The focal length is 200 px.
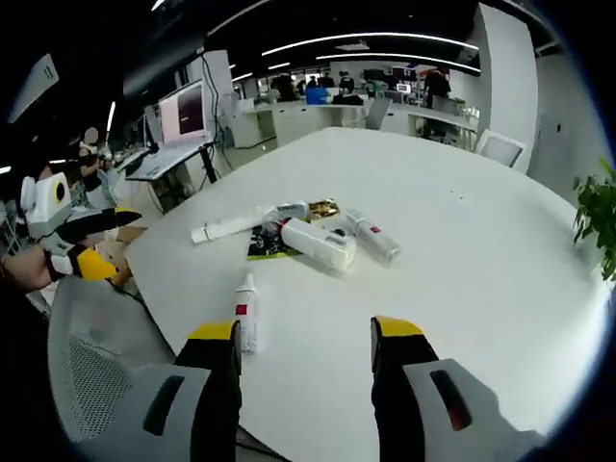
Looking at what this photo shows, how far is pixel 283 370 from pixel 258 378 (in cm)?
3.2

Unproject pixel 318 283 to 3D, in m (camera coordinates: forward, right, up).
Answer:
(0.288, 0.019, -0.074)

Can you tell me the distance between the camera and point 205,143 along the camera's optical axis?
1.939 feet

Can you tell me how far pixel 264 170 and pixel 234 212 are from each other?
240mm

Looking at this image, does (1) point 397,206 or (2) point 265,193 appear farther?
(2) point 265,193

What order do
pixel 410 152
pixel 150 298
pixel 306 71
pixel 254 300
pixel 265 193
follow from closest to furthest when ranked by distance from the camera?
1. pixel 254 300
2. pixel 150 298
3. pixel 265 193
4. pixel 410 152
5. pixel 306 71

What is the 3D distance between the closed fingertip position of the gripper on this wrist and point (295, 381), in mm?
126

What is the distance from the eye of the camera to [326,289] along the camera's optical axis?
0.277 meters

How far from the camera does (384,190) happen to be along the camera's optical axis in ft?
1.527

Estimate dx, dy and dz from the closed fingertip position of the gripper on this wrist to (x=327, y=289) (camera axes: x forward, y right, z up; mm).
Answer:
(150, 21, -25)

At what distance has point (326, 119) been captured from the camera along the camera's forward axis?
8.345ft

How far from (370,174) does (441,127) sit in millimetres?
2997

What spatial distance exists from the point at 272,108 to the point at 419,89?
346.6 cm

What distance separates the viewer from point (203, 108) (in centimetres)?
53.6

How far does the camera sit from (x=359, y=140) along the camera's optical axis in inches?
32.53

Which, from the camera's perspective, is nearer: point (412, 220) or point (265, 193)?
point (412, 220)

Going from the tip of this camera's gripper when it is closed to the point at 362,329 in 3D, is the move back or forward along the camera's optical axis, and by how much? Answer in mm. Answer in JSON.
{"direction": "forward", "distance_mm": 96}

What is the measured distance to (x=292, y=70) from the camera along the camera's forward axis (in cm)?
433.5

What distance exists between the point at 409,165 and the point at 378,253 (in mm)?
436

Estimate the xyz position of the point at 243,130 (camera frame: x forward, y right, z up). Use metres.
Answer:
(3.323, -1.141, 1.880)

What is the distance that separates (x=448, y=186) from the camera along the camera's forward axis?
0.458 m

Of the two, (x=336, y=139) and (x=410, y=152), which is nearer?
(x=410, y=152)

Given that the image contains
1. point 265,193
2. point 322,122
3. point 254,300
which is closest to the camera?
point 254,300

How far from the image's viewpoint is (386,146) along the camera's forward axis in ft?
2.399

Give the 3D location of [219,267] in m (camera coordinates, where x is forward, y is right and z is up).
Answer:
(0.332, -0.149, -0.062)

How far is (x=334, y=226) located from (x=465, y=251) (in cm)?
25.8

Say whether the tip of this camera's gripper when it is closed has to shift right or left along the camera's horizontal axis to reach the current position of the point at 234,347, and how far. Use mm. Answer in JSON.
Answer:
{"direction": "left", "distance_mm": 42}
